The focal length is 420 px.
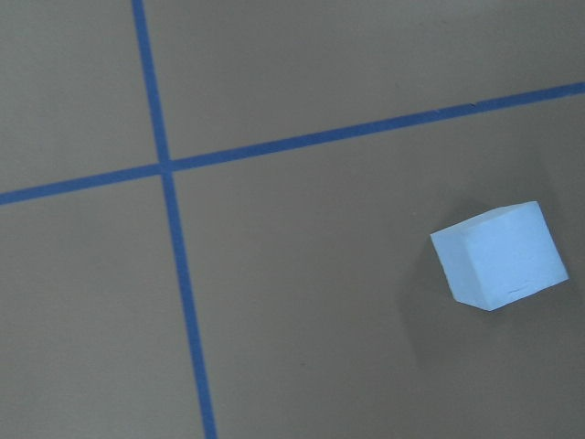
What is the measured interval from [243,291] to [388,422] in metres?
0.16

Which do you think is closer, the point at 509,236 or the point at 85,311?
the point at 509,236

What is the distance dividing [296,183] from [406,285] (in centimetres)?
12.6

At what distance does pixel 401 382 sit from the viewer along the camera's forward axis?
35.3 cm

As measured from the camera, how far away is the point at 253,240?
35.6cm

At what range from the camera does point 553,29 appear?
0.37 metres

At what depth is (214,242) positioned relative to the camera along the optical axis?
0.36 meters

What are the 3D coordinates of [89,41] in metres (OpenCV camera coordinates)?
(-0.174, -0.154, 0.362)

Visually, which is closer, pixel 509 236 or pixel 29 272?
pixel 509 236

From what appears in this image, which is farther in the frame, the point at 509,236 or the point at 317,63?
the point at 317,63

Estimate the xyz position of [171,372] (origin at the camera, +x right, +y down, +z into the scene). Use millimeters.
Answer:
(-100, 125, 350)

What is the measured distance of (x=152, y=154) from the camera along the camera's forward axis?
35.8 centimetres

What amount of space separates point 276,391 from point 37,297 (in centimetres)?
21.3

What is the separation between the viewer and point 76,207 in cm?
35.5

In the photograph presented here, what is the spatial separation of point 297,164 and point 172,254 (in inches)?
5.11

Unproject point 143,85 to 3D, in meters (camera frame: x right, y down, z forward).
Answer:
(-0.127, -0.115, 0.361)

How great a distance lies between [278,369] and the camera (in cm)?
35.2

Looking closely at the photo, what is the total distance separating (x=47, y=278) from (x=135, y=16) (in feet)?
0.77

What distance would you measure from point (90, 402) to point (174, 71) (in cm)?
28.4

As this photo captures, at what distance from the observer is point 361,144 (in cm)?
36.2

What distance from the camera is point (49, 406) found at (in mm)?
347
